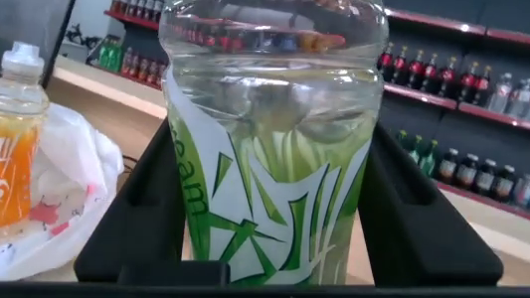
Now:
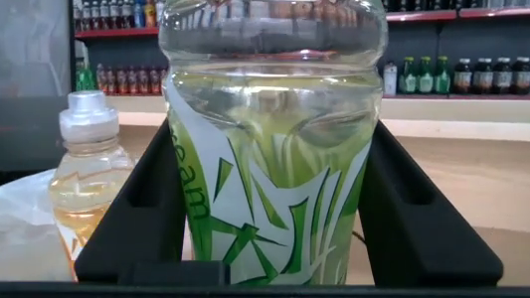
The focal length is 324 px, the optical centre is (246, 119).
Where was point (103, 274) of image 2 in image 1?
on the gripper
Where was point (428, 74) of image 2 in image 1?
[415, 152]
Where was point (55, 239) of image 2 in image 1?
out of view
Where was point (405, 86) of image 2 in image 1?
hidden
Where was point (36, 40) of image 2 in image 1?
[43, 7]
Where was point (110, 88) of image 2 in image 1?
[131, 72]
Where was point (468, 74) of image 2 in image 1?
[453, 164]
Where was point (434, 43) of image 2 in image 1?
[433, 126]
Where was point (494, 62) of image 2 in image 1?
[481, 161]
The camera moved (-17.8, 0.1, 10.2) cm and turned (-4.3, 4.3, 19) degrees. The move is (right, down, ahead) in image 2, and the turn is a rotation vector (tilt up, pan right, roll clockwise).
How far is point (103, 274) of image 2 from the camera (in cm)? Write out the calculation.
Match in image 1: it moves with the camera, so can't triangulate
Estimated depth ≈ 6.2 cm
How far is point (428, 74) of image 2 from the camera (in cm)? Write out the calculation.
Match in image 1: (415, 152)
Lens distortion: small
Without the rotation = (415, 152) rotated by (4.3, -4.3, -19) degrees = (383, 76)
Shift in x = 383 - 428 = -45 px
Pixels from centre = 383 - 246 = 137 px
Depth = (focal length × move right - pixels from centre × move ahead) / shift = (324 × (-17.8) - 137 × 10.2) / (-45) = (-5767.2 - 1397.4) / (-45) = -7164.6 / (-45) = 159.2 cm
